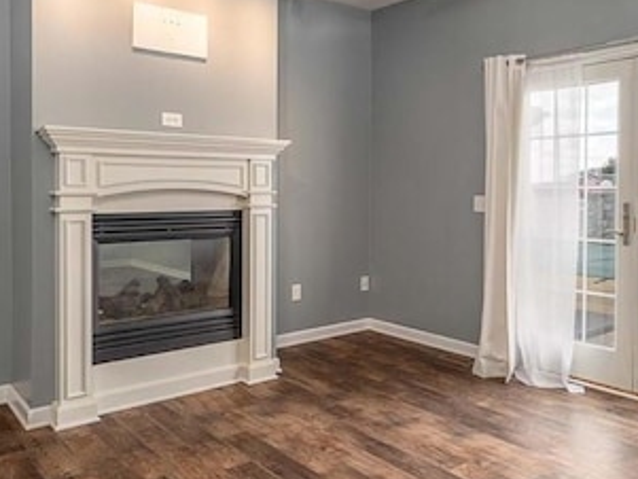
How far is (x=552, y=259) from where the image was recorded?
3.77 metres

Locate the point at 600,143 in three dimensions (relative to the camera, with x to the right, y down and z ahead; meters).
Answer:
(1.75, -0.60, 3.59)

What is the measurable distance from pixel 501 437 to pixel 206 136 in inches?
92.8

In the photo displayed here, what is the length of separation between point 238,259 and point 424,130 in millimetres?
1828

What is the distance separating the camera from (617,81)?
3489 millimetres

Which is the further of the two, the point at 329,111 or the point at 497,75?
the point at 329,111

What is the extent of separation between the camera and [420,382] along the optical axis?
3.97 m

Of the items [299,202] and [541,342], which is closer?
[541,342]

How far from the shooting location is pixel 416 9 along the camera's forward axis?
15.5ft

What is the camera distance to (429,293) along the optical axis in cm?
481

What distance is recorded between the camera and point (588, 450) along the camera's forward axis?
2.90 metres

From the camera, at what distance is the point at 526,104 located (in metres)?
3.88

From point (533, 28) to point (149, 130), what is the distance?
256 cm

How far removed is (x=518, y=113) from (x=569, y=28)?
618 millimetres

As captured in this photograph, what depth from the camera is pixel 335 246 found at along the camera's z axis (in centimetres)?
511

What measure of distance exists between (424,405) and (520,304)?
0.98m

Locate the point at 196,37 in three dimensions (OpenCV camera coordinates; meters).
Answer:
(-0.73, -1.24, 3.69)

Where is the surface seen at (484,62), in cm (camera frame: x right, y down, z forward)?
(118, -126, 414)

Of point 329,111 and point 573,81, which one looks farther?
point 329,111

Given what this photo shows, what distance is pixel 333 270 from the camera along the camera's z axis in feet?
16.8

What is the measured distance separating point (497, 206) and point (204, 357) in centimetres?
215
